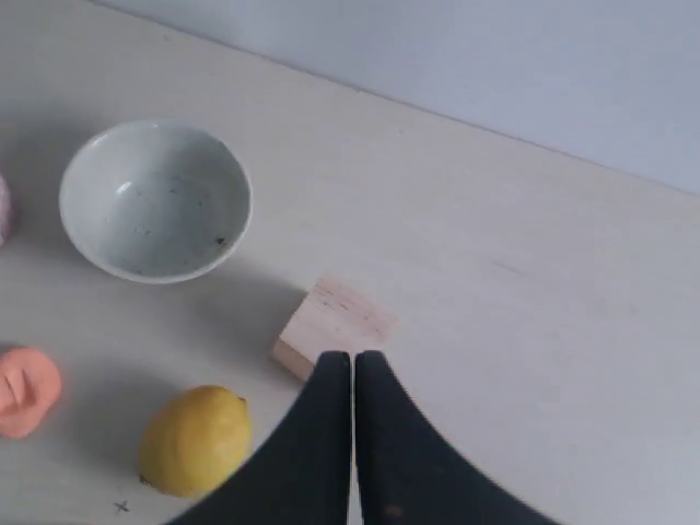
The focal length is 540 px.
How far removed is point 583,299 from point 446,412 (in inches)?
6.66

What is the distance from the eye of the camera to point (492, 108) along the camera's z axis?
0.51m

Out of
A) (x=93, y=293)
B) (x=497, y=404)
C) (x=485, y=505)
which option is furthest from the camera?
(x=497, y=404)

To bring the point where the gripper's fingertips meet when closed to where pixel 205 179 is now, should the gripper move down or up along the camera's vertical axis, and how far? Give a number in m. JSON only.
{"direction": "up", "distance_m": 0.083}

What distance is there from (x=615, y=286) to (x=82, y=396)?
0.45 meters

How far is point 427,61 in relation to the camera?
0.48m

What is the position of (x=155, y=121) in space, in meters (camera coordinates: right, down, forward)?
(-0.144, -0.089, 0.406)

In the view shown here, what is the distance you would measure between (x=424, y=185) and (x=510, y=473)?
24.9 cm

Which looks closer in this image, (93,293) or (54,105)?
(93,293)

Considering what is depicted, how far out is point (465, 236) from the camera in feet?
1.59

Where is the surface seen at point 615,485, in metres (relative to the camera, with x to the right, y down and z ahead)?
(0.207, 0.189, 0.423)

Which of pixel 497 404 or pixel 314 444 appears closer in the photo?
pixel 314 444

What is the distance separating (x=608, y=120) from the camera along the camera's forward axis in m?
0.49

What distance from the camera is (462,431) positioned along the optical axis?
415mm

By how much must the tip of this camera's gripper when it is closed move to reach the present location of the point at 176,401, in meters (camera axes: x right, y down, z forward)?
(-0.110, 0.068, 0.223)

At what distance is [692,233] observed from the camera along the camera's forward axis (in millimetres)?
540

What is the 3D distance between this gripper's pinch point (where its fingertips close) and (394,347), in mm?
317

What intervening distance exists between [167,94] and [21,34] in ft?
0.44

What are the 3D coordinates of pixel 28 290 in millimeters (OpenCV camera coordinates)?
(-231, 36, 393)

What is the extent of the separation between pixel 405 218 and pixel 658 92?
23.1cm

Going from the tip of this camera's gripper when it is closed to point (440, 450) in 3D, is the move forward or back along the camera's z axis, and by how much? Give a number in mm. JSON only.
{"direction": "back", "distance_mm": 42}

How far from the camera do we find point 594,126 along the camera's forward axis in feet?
1.65

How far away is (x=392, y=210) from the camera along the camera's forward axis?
48.1 centimetres

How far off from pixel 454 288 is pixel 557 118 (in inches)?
7.45

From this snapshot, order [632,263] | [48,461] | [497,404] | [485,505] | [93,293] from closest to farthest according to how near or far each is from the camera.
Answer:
[485,505] → [48,461] → [93,293] → [497,404] → [632,263]

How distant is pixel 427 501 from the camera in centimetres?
6.4

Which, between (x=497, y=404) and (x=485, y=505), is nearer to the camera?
(x=485, y=505)
